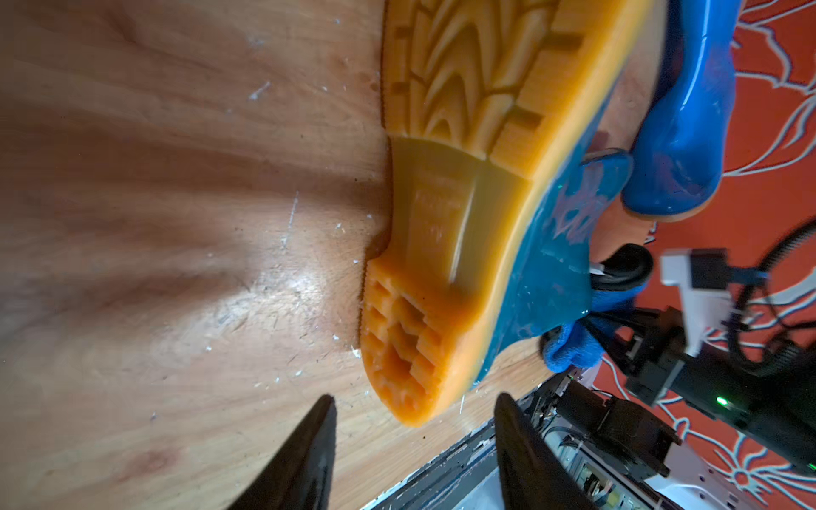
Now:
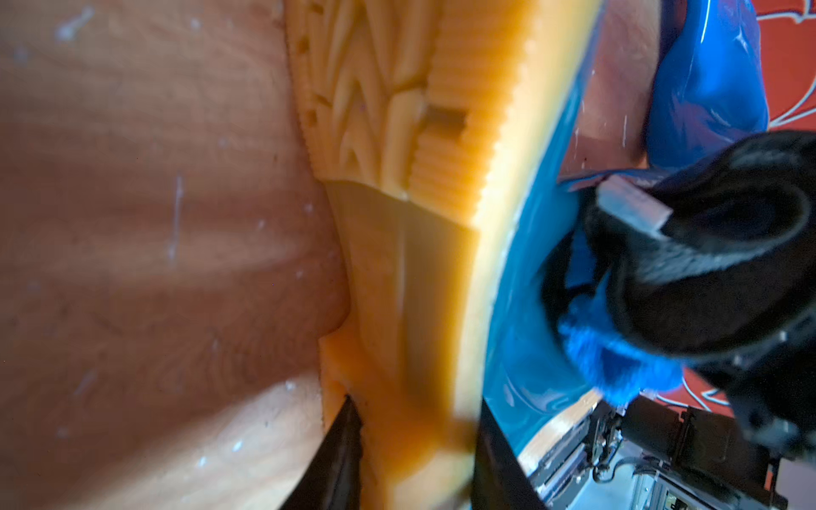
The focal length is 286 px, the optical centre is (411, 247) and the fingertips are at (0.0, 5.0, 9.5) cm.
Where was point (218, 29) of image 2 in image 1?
[337, 91]
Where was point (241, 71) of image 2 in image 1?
[345, 120]
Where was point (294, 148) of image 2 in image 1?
[368, 174]
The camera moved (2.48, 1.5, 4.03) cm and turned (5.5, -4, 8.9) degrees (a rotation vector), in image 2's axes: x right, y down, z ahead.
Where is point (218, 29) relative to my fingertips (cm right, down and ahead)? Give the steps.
Same point in image 1: (337, 91)
Lens distortion: small
Without the rotation = (337, 91) rotated by (-5.5, 4, -8.9) degrees = (341, 138)
Disparity in x = 341 - 218 = 123 px
Pixels from centre = 341 - 411 = -70 px
Depth = (focal length * move right - pixels from centre * move ahead) / disparity = (286 * 2.48 - (-70) * 4.03) / 123 = (709.28 - (-282.1)) / 123 = 991.38 / 123 = 8.1 cm
Right of the camera ≈ -5.5 cm
Down from the camera ≈ -5.8 cm
Offset = (right, down, depth) - fingertips = (-5.5, -5.8, 8.1) - (0.0, 5.0, 9.5) = (-5.5, -10.8, -1.4) cm
If I closed now, would that point be between the fingertips? no
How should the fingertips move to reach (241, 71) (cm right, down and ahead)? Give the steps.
Same point in image 1: (345, 120)
Lens distortion: small
Without the rotation = (345, 120) rotated by (-5.5, 4, -8.9) degrees = (352, 163)
Disparity in x = 352 - 241 = 111 px
Pixels from centre = 352 - 411 = -59 px
Depth = (focal length * move right - pixels from centre * move ahead) / disparity = (286 * 2.48 - (-59) * 4.03) / 111 = (709.28 - (-237.77)) / 111 = 947.05 / 111 = 8.5 cm
Right of the camera ≈ -5.1 cm
Down from the camera ≈ -4.9 cm
Offset = (right, down, depth) - fingertips = (-5.1, -4.9, 8.5) - (0.0, 5.0, 9.5) = (-5.1, -9.9, -1.0) cm
If I closed now, would that point be between the fingertips? no
